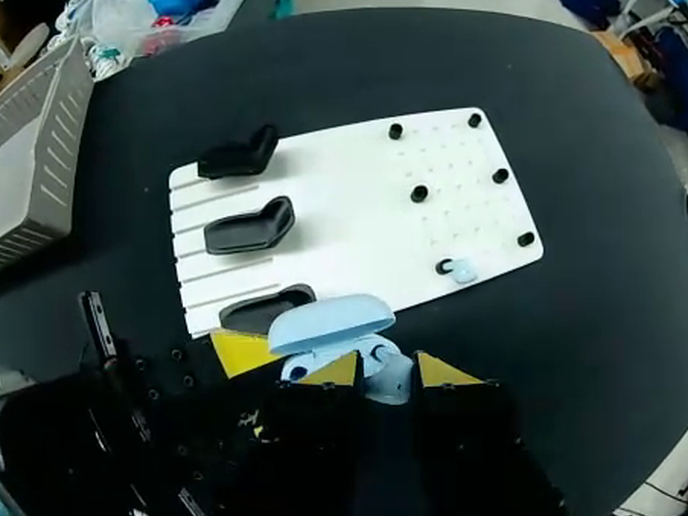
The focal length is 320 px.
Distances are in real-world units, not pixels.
- How far is point x=545, y=34 located from point x=535, y=70? Reply in plain English.
- The direct distance between point x=545, y=34 and point x=535, y=70 works out to 0.121 m.
- How far back is point x=535, y=70 relative to point x=566, y=408, as seen by the camera? Reply in plain English.
- Behind point x=566, y=408, at a greater camera distance, sits point x=535, y=70, by 0.079 m.
- Of point x=184, y=78 and point x=245, y=344, which one is farther from the camera? Reply in plain English.
- Of point x=245, y=344 and point x=184, y=78, the camera is farther from point x=184, y=78.
- What's the range from the camera to point x=481, y=149? Reply in plain English.
- From the lens, point x=481, y=149 is about 0.261 m away.
- Range to point x=423, y=143? Reply in plain English.
- In this image, the depth of point x=423, y=143 is roughly 0.259 m.
- Depth estimate for point x=545, y=34, please. Reply in plain English.
- The distance from the camera to point x=545, y=34 is 0.325 m.
